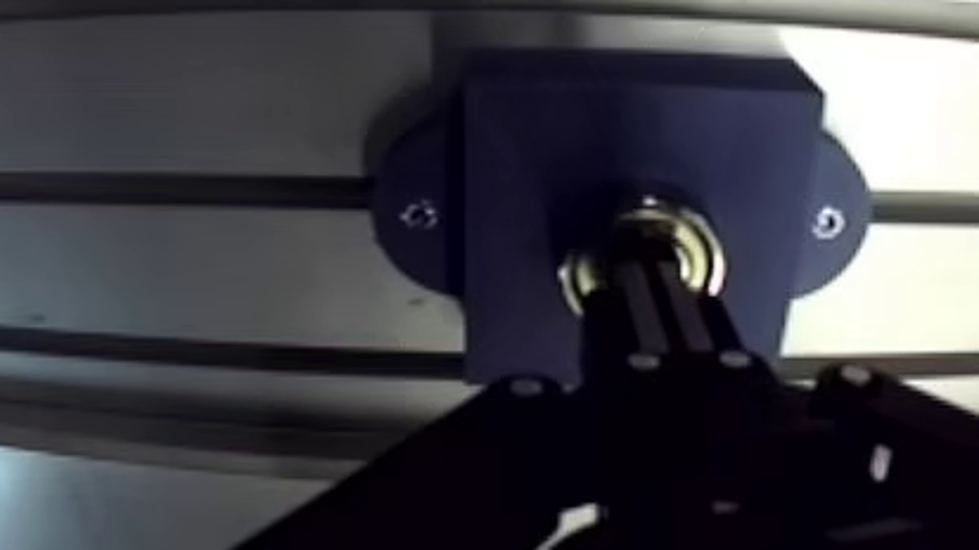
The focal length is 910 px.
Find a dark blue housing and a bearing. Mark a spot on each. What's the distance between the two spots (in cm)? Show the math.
Dark blue housing: at (529, 160), depth ≈ 18.6 cm
Bearing: at (676, 233), depth ≈ 18.1 cm
Gap in the image plane ≈ 3.3 cm
Depth gap = 18.6 − 18.1 = 0.5 cm
Straight-line distance = √(gap in the image plane² + depth gap²) = √(3.3² + 0.5²) = 3.3 cm
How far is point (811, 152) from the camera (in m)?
0.18
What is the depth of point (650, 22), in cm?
19.7
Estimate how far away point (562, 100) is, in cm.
18.1
